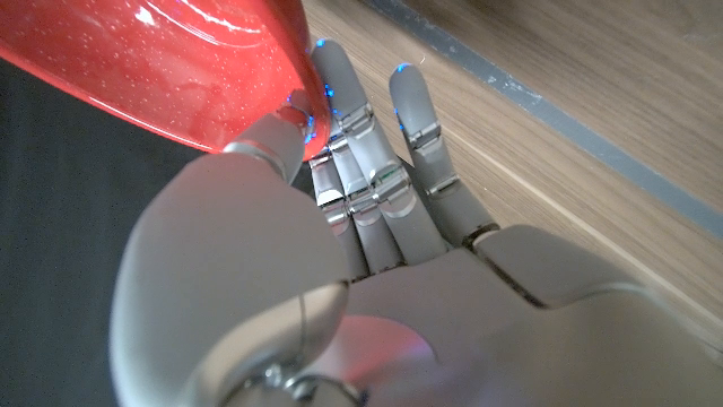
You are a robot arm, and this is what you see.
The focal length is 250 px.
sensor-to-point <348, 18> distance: 24.8 centimetres.
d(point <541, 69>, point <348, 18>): 17.7 centimetres.
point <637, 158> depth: 17.5 centimetres.
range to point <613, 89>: 15.1 centimetres.
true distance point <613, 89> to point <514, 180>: 14.8 centimetres.
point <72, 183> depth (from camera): 47.9 centimetres.
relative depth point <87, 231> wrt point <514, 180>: 17.3 centimetres.
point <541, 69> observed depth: 16.8 centimetres.
